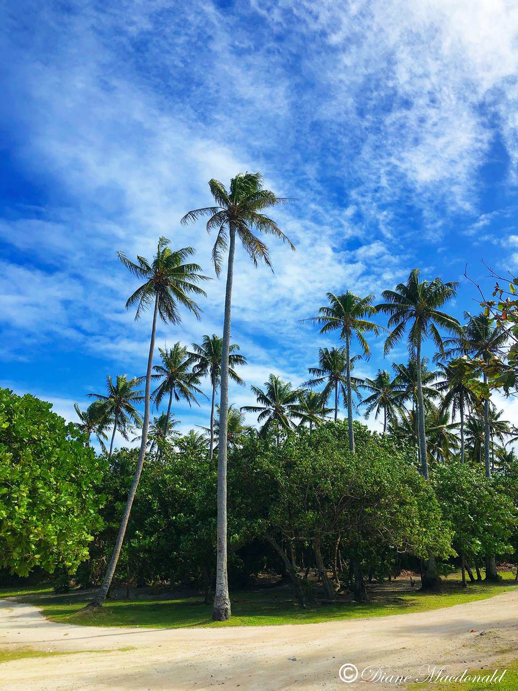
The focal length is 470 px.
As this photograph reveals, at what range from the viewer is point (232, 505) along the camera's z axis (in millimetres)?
21922

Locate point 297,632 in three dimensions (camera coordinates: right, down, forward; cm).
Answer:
(119, 891, 1462)

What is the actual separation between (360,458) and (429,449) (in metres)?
24.9

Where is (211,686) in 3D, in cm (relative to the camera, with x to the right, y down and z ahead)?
(-89, 630, 870)

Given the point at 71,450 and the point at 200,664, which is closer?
the point at 200,664

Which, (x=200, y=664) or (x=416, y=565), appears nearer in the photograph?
(x=200, y=664)

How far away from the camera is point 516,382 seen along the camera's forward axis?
6.64 meters

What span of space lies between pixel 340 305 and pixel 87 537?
2145cm

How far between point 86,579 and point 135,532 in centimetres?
1376

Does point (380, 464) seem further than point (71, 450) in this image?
Yes

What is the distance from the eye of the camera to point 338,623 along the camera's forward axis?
16.3m

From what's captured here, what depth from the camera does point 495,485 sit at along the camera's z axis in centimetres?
2961

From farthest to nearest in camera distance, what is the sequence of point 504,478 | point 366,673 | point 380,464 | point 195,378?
point 195,378
point 504,478
point 380,464
point 366,673

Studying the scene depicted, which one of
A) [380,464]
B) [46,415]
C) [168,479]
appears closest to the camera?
[46,415]

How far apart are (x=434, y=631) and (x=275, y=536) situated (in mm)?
11657

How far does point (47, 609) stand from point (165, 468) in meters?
9.01

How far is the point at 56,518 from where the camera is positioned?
11273 millimetres

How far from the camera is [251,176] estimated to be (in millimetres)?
21312

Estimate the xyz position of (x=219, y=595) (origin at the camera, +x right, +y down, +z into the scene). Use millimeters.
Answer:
(-1481, 9470, 17844)

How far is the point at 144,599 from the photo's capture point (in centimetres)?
2822

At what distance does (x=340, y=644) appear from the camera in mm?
11867

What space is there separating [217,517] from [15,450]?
31.3 ft

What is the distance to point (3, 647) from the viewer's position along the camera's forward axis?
1308 cm
